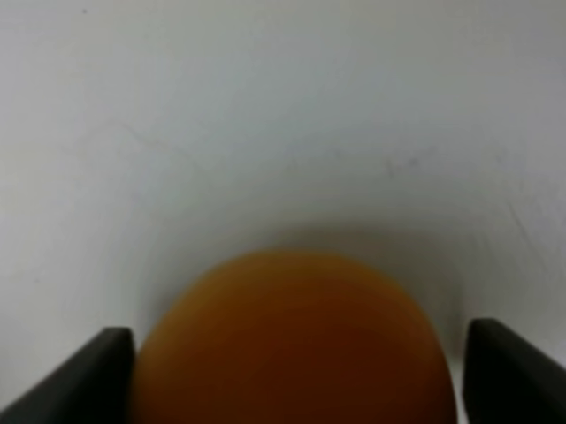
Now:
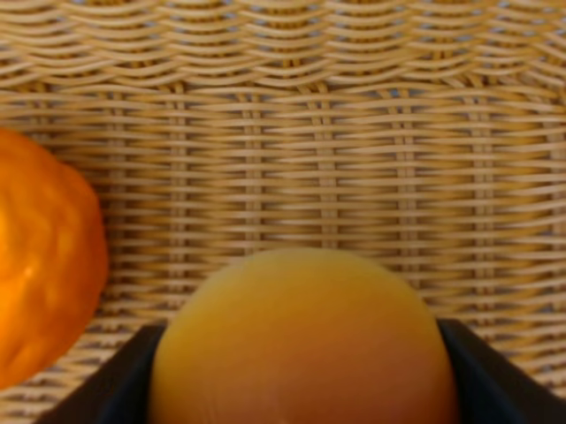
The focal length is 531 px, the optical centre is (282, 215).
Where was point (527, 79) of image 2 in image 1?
out of view
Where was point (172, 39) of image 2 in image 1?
out of view
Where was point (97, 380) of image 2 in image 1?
on the gripper
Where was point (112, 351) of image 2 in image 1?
on the gripper
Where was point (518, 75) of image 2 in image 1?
out of view
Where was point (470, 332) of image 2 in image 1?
on the gripper
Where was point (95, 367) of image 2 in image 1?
on the gripper
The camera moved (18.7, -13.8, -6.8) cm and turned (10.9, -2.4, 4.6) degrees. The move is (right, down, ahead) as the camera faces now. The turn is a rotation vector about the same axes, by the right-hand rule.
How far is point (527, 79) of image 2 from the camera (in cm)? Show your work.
Match in image 1: out of view, so can't triangulate
Depth by eye ≈ 20.0 cm
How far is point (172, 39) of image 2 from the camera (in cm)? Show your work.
Match in image 1: out of view, so can't triangulate
Depth by eye ≈ 19.0 cm
